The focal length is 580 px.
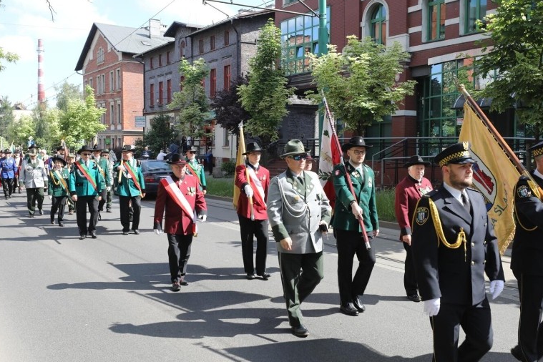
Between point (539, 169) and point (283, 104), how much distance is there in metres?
21.8

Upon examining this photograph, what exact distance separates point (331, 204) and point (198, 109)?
28.5m

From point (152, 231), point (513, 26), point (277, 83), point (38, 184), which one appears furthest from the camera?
point (277, 83)

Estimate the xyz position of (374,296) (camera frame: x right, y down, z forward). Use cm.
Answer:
(123, 138, 694)

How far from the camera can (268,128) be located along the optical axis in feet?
85.8

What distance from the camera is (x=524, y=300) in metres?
4.37

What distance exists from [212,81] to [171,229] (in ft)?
115

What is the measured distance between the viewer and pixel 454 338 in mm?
3810

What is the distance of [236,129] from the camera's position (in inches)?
1115

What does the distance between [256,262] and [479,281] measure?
441 cm

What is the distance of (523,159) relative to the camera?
16936mm

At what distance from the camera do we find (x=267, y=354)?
5.02m

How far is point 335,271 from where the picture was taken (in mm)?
8458

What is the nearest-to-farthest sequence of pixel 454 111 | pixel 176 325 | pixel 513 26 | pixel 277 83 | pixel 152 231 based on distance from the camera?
pixel 176 325 → pixel 513 26 → pixel 152 231 → pixel 454 111 → pixel 277 83

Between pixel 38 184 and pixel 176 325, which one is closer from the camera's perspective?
pixel 176 325

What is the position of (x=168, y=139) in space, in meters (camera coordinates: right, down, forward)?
(-7.23, -2.89, 40.66)

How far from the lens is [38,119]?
6547cm

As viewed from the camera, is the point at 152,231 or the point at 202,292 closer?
the point at 202,292

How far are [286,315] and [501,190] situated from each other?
2.60 m

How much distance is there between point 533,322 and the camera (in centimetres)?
431

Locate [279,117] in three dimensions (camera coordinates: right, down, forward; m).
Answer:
(0.35, -2.83, 25.85)

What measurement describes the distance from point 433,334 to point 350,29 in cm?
2261

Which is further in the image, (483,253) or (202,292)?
(202,292)
